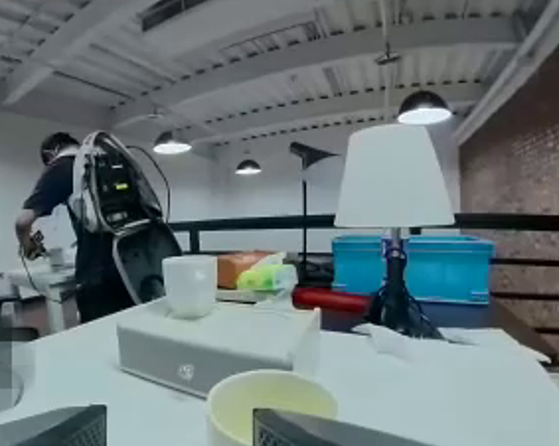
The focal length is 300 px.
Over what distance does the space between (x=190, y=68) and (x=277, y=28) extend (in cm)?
155.7

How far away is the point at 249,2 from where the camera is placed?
215.4 centimetres

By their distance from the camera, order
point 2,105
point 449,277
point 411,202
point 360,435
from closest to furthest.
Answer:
point 360,435 → point 411,202 → point 449,277 → point 2,105

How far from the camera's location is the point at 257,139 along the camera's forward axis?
569.5 cm

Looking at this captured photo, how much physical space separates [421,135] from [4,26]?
343.0cm

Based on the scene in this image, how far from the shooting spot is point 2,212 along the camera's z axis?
8.573ft

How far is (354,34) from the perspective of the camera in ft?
10.56

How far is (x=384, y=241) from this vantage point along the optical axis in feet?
2.34

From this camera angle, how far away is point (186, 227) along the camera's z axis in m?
2.09

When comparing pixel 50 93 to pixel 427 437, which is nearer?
pixel 427 437

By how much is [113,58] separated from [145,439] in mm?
3951

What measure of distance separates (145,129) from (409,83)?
4.34m

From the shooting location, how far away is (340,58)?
3.29 m

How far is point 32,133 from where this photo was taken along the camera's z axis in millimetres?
3037

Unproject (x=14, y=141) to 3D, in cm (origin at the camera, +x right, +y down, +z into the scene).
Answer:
(-324.6, -121.4, 279.9)

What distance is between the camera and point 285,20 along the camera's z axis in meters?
2.54

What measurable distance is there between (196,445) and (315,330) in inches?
8.00

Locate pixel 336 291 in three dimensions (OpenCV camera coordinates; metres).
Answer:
(0.159, 0.180, 0.824)

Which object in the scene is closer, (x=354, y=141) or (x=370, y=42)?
(x=354, y=141)

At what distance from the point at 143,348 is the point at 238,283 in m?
0.46

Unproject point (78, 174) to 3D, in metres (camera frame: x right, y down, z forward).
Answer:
(-0.748, -0.212, 0.963)

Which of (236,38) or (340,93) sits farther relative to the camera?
(340,93)

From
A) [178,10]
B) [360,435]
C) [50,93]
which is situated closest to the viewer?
[360,435]
